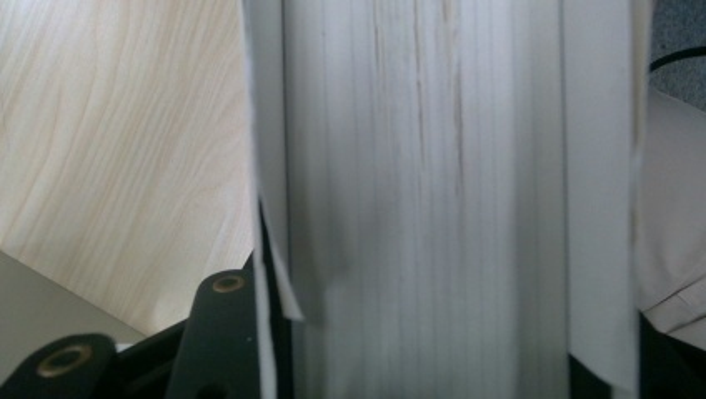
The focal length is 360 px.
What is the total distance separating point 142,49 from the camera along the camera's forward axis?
0.841 ft

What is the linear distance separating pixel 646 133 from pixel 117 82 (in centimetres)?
43.7

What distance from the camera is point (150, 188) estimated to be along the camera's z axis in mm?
252

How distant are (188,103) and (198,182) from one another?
0.056 metres

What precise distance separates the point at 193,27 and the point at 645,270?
434mm

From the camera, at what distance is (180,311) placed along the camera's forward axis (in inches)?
9.74

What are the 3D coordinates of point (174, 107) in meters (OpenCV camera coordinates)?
(-0.127, -0.066, 0.255)

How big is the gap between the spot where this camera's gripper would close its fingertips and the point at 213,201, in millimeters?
174

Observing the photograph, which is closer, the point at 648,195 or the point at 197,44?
the point at 197,44

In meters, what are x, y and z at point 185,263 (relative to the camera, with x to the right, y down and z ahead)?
(-0.116, 0.044, 0.249)

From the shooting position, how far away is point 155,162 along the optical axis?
253 mm

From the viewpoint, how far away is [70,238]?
0.250 metres

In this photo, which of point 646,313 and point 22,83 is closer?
point 22,83

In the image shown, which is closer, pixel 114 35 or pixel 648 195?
pixel 114 35

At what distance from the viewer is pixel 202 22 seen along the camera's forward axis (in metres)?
0.257

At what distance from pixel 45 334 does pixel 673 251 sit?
18.75 inches

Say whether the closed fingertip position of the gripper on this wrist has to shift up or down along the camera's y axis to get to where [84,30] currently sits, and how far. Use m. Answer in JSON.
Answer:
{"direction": "up", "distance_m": 0.129}

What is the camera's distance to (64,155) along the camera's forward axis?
0.253 meters

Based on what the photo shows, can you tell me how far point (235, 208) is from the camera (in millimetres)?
250

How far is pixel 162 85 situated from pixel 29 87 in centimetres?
9.5

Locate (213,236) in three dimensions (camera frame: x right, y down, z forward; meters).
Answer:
(-0.096, 0.026, 0.250)

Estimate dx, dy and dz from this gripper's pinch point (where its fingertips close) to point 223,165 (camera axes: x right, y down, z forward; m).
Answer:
(-0.100, -0.032, 0.139)

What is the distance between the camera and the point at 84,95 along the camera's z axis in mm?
255

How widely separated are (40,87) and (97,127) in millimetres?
50

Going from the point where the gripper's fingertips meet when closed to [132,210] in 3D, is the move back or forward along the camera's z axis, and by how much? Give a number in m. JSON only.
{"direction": "forward", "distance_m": 0.137}
